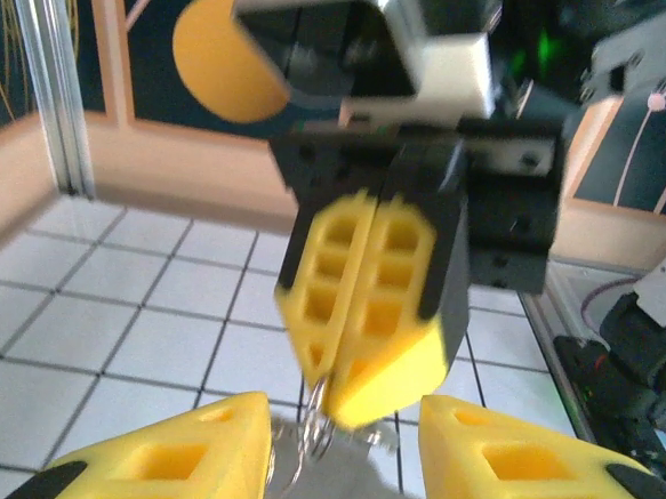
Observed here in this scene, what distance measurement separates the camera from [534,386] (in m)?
0.53

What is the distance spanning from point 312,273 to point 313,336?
0.02 m

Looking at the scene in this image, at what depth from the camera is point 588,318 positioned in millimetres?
652

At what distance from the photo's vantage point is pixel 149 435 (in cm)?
7.2

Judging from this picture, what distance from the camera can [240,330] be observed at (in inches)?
20.67

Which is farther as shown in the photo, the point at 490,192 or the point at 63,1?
the point at 63,1

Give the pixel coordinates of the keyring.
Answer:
[315, 434]

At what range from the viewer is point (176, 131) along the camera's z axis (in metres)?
0.70

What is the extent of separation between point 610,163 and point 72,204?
0.82 meters

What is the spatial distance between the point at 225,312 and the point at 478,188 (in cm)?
43.9

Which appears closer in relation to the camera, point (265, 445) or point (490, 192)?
point (265, 445)

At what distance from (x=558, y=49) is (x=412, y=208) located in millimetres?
130

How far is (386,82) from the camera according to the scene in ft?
0.41

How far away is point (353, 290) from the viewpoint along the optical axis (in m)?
0.13

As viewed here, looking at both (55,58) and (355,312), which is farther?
(55,58)

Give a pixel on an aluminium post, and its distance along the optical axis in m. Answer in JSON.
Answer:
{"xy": [61, 89], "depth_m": 0.651}

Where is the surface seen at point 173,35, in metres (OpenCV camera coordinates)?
(-0.221, -0.295, 0.623)

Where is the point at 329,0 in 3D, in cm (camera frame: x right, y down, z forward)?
(-0.1, -5.6, 10.1)

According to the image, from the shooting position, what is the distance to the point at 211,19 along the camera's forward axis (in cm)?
60.8
